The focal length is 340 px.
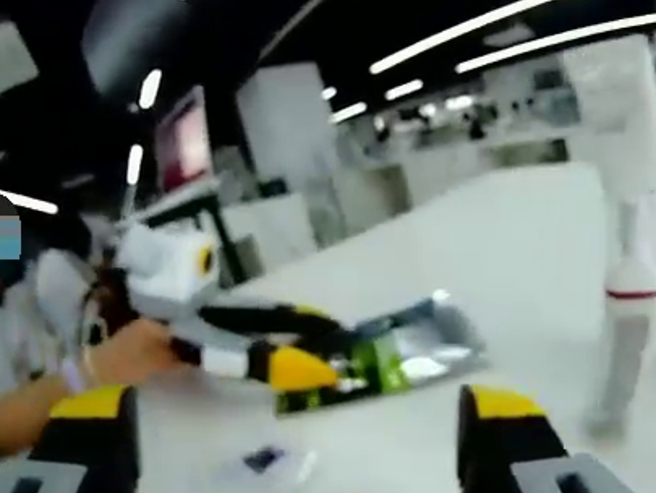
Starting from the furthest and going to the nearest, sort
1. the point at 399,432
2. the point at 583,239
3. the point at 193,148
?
the point at 193,148 → the point at 583,239 → the point at 399,432

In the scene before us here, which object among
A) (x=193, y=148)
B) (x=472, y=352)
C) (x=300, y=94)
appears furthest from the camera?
(x=300, y=94)

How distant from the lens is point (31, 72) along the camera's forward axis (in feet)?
6.099

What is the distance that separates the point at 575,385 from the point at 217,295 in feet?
1.020

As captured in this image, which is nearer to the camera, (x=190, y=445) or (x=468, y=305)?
(x=190, y=445)

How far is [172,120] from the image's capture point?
83.0cm

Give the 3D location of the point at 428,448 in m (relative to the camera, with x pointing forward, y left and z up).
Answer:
(0.165, -0.059, -0.113)

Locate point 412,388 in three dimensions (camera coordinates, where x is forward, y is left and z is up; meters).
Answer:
(0.220, -0.060, -0.098)

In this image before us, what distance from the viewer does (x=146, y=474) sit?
179mm

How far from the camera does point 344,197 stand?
11.909 ft

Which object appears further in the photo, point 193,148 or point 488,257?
point 193,148

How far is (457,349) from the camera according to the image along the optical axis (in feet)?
0.798

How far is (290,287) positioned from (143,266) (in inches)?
11.00

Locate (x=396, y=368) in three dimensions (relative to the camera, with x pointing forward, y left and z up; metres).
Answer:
(0.244, -0.052, -0.091)

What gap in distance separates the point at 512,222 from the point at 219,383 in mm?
466

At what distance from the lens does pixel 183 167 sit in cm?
81.3

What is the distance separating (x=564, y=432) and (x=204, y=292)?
0.944 feet

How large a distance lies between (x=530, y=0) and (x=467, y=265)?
460.8cm

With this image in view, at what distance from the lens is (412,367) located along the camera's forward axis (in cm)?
23.9

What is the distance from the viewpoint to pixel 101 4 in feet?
2.127

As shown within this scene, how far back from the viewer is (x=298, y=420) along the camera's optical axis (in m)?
0.219

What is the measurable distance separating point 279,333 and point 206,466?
0.149 m

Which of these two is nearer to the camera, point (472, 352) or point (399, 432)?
point (399, 432)
